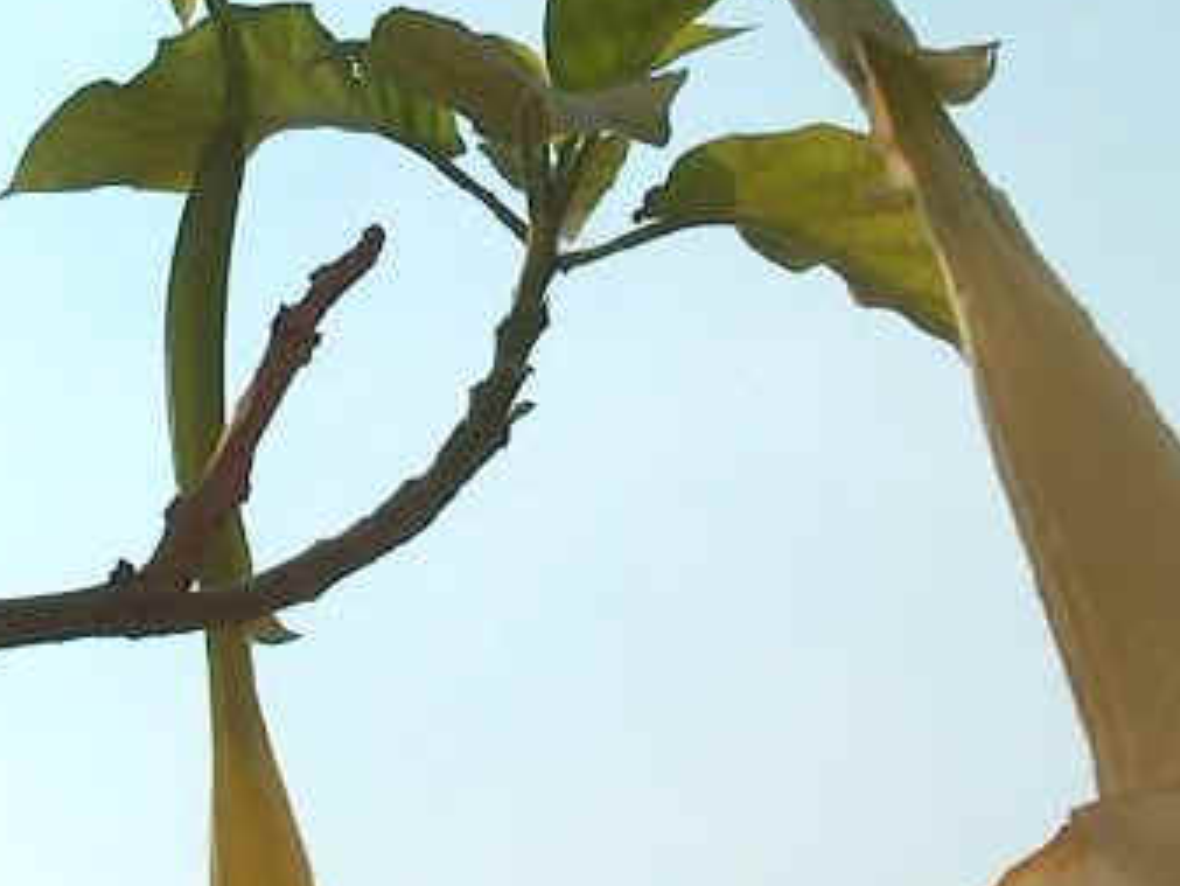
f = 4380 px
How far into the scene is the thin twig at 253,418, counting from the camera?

Maybe 85.9 cm.

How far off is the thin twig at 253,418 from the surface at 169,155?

Looks like 16.8 cm.

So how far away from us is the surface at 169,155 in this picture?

Depth: 101.2 cm.

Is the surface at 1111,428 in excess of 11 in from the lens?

Yes.

